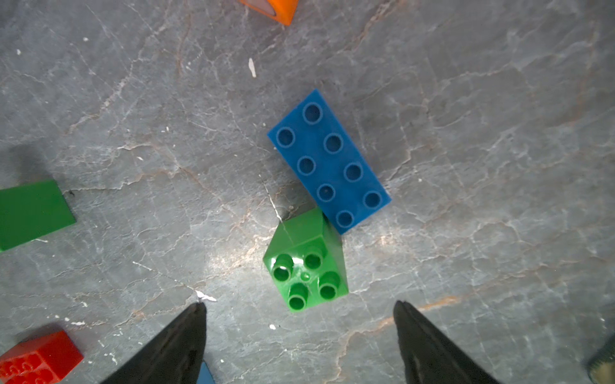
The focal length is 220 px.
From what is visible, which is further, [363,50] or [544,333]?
[544,333]

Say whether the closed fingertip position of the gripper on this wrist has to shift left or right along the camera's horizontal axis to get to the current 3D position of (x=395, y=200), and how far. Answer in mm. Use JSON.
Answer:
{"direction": "right", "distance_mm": 55}

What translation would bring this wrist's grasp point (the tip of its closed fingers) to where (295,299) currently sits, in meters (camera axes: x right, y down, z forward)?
(-0.003, 0.001, 0.014)

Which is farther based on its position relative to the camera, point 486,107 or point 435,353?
point 486,107

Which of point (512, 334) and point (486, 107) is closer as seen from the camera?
point (486, 107)

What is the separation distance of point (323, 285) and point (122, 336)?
197mm

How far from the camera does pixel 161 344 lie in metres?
0.07

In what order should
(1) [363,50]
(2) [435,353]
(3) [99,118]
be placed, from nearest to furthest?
1. (2) [435,353]
2. (1) [363,50]
3. (3) [99,118]

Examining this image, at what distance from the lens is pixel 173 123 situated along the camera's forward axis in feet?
0.43

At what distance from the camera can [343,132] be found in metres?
0.10

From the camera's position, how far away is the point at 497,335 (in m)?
0.14

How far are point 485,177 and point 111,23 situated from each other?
0.22 meters

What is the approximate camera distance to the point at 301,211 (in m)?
0.14

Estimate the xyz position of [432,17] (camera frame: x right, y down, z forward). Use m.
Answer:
(0.063, -0.078, 0.103)

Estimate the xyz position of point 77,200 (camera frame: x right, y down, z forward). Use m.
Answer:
(-0.158, 0.006, 0.152)

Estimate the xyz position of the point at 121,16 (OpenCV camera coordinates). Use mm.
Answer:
(-99, -90, 117)

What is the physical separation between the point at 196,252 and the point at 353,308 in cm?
11.6

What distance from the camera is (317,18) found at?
108 mm

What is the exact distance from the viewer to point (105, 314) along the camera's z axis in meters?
0.18

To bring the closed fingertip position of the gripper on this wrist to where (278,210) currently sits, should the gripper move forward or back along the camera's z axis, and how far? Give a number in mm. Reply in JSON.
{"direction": "forward", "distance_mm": 42}

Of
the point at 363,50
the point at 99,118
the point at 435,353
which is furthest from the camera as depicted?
the point at 99,118

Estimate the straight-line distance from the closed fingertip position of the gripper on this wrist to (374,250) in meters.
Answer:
0.06

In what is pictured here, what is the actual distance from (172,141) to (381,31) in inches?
5.13

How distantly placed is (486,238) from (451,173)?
0.04 metres

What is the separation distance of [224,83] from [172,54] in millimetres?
32

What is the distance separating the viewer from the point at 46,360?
0.17m

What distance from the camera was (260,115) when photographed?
12.3 cm
